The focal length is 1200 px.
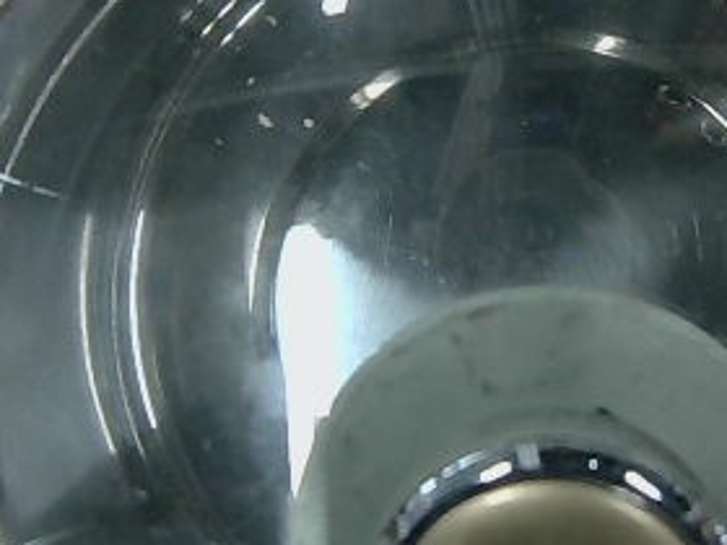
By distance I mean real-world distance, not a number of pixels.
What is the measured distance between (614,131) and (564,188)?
1.7 cm

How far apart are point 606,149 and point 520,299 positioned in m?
0.12

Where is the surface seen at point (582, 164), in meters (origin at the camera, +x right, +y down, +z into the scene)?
(0.050, -0.024, 0.269)

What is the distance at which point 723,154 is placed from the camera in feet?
0.86

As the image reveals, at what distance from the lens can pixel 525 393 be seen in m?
0.15

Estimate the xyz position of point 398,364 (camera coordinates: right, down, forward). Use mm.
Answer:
(5, 12, 158)

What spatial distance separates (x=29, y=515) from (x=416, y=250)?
100 millimetres

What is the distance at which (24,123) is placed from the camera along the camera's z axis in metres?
0.21

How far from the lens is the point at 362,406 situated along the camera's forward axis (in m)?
0.16

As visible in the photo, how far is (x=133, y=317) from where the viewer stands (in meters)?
0.26

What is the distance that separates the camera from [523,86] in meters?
0.26

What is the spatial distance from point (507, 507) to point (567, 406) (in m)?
0.02

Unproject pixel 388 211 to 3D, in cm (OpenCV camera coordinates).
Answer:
(0.6, -1.4, 27.7)

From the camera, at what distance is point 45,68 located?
206 millimetres

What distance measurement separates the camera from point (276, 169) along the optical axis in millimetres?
268

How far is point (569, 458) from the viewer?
0.14 meters
